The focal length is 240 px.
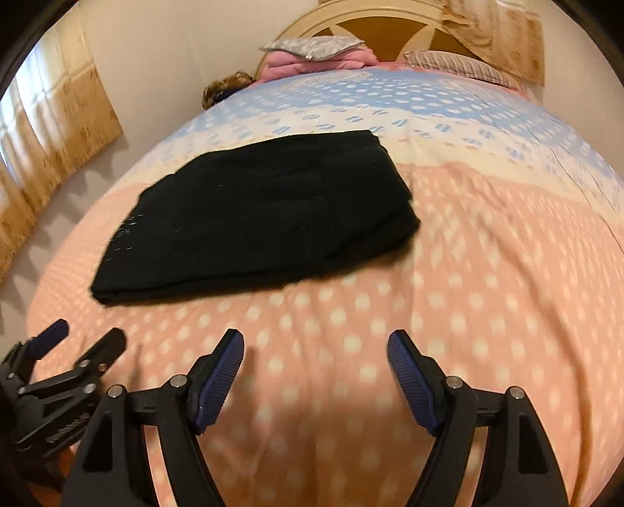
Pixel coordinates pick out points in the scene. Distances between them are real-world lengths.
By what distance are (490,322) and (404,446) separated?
0.251 feet

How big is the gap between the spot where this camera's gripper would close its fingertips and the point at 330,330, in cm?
0.8

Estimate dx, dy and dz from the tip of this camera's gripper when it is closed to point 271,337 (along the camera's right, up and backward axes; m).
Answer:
(-0.026, -0.003, -0.003)

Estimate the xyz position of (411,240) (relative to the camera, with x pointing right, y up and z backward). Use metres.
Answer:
(0.067, 0.019, -0.154)

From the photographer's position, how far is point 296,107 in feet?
1.35

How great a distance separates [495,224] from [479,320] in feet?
0.28

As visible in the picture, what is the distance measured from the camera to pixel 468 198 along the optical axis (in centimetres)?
16.7

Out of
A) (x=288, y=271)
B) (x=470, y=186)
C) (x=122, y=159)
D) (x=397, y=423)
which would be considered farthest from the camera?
(x=122, y=159)

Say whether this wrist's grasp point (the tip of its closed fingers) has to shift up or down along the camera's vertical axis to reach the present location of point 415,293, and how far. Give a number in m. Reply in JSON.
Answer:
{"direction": "up", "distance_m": 0.022}

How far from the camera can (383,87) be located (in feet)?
1.59

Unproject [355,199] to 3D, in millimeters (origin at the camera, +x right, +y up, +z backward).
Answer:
(26, 43, -145)

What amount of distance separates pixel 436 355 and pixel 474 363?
2.1 centimetres

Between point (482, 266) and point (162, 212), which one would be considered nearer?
point (482, 266)

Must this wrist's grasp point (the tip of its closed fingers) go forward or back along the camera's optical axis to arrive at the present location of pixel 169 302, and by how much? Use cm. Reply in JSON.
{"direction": "forward", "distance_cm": 3.2}

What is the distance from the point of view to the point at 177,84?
114.5 centimetres

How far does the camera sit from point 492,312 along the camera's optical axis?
102mm

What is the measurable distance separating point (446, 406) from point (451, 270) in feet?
0.30

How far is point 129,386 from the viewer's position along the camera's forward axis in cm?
12.1

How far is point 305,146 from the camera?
0.19 m

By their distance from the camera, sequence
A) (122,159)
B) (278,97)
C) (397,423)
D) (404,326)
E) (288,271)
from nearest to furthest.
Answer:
(397,423), (404,326), (288,271), (278,97), (122,159)

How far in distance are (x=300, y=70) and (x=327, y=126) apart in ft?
3.03

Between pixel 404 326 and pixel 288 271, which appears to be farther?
pixel 288 271

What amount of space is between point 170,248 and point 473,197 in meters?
0.25

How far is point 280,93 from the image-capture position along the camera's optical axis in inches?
23.47

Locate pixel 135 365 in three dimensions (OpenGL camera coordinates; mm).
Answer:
(-133, -73, -131)

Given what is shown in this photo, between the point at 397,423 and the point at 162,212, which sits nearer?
the point at 397,423

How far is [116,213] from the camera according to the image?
0.30m
